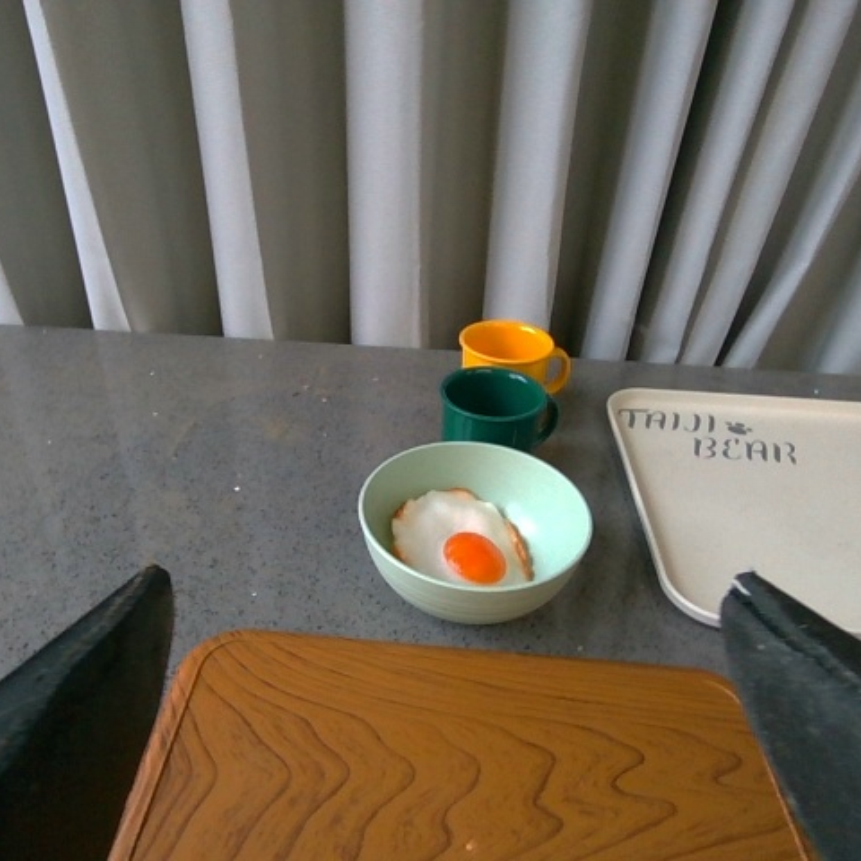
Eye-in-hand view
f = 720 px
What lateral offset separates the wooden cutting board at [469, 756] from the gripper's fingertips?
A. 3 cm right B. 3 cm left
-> A. 3 cm right
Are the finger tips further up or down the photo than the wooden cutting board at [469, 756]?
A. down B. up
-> B. up
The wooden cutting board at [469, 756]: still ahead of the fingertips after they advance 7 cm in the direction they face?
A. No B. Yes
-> B. Yes
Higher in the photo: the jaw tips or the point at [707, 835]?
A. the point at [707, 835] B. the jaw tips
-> B. the jaw tips
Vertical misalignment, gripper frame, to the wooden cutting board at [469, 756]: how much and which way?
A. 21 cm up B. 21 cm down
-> B. 21 cm down
